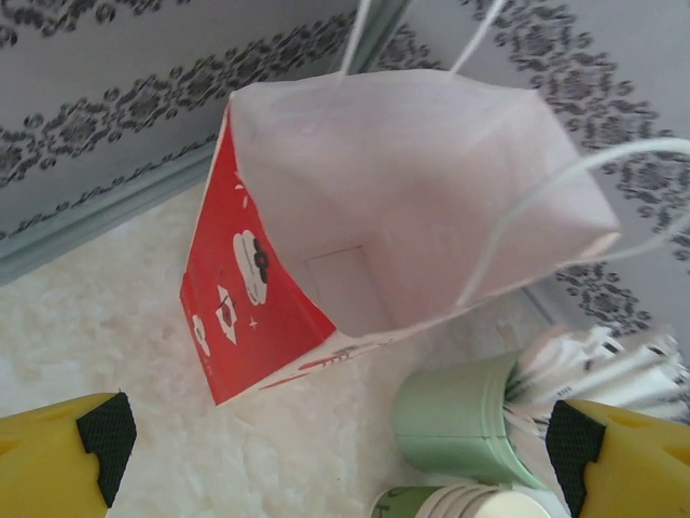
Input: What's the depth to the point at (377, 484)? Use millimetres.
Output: 408
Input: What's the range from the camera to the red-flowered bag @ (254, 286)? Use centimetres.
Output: 21.5
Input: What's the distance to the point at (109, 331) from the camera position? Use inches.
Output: 14.2
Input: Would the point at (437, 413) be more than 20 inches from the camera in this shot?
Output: no
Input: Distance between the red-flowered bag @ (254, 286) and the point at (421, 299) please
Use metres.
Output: 0.255
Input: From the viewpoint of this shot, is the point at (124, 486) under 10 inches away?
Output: no
